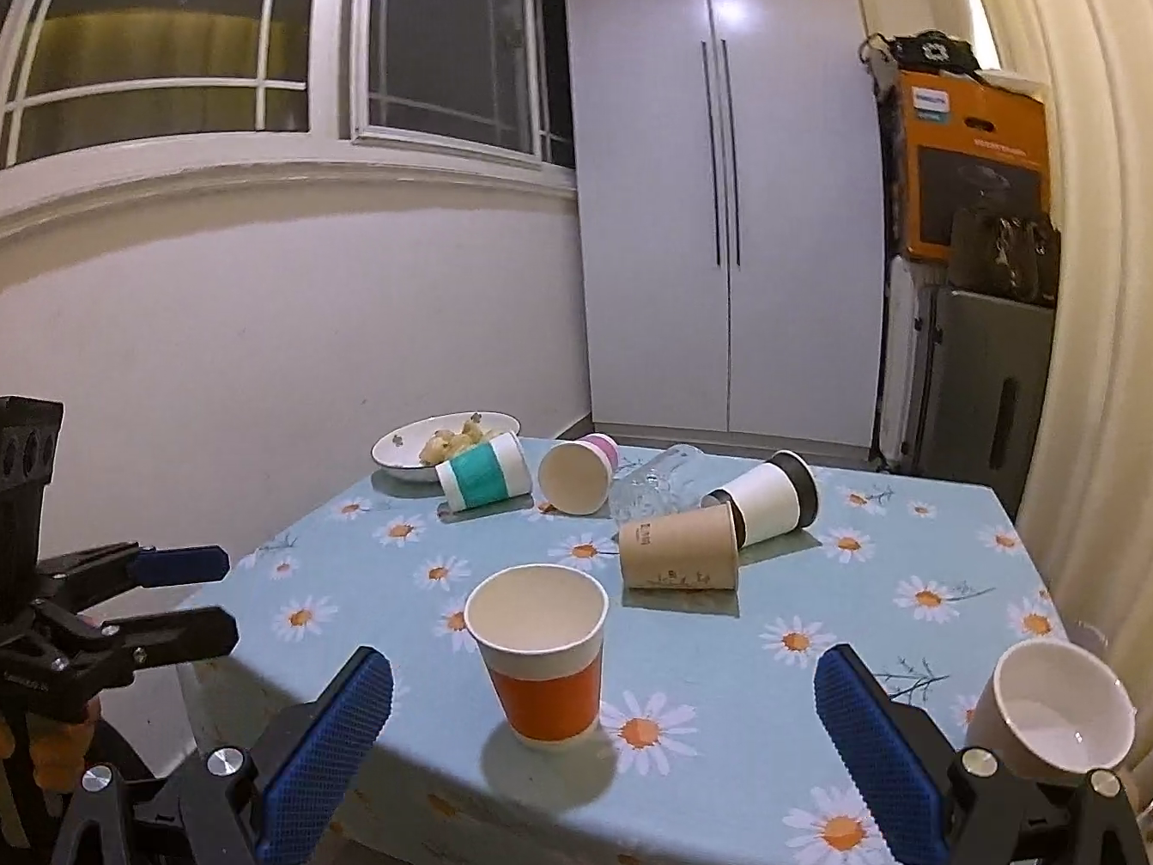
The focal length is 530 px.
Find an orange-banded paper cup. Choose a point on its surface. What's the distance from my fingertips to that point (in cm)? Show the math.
Where the fingertips would meet: at (604, 653), depth ≈ 12.9 cm
Orange-banded paper cup: at (537, 621), depth ≈ 29.3 cm
Forward = object depth - fingertip depth = 29.3 - 12.9 = 16.4 cm
Right of the fingertips ≈ -3.7 cm
Down from the fingertips ≈ 2.7 cm
Total distance = √(forward² + right² + down²) = √(16.4² + (-3.7)² + 2.7²) = 17.0 cm
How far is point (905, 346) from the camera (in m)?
1.30
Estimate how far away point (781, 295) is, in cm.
150.9
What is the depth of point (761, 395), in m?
1.69
